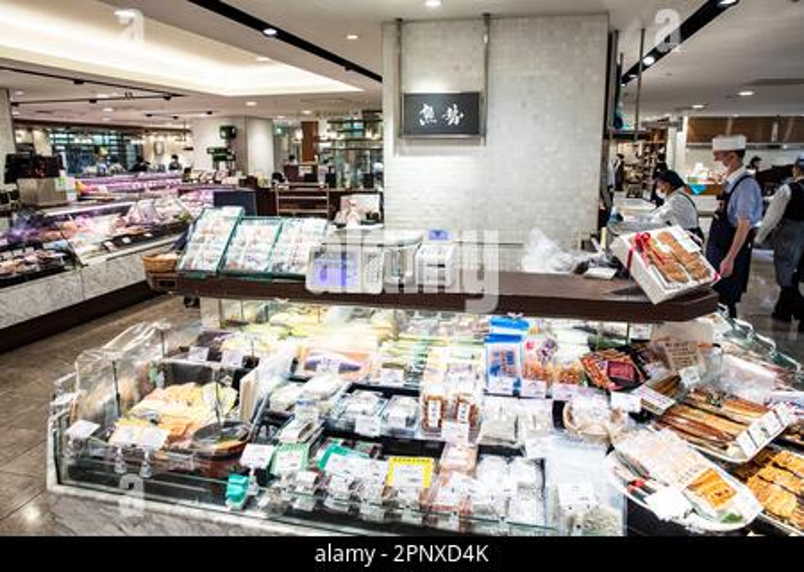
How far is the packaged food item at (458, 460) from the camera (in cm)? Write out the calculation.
Opposite edges: (438, 461), (476, 461)
Real size ≈ 14.5 cm
Size in the image = 476 - 438 = 38 px
Focal length ≈ 570 px
Depth = focal length · real size / size in the image = 570 · 14.5 / 38 = 217.5 cm
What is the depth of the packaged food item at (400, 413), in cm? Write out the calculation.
Opposite edges: (400, 395), (400, 436)
Real size ≈ 17.1 cm
Size in the image = 436 - 395 = 41 px
Depth = focal length · real size / size in the image = 570 · 17.1 / 41 = 237.7 cm
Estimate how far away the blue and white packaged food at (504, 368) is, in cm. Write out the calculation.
Opposite edges: (504, 334), (500, 395)
Real size ≈ 27.8 cm
Size in the image = √((504 - 500)² + (395 - 334)²) = 61 px
Depth = focal length · real size / size in the image = 570 · 27.8 / 61 = 259.8 cm
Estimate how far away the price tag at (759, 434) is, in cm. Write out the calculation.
Opposite edges: (751, 423), (765, 445)
Real size ≈ 9.9 cm
Size in the image = √((765 - 751)² + (445 - 423)²) = 26 px
Depth = focal length · real size / size in the image = 570 · 9.9 / 26 = 217.0 cm
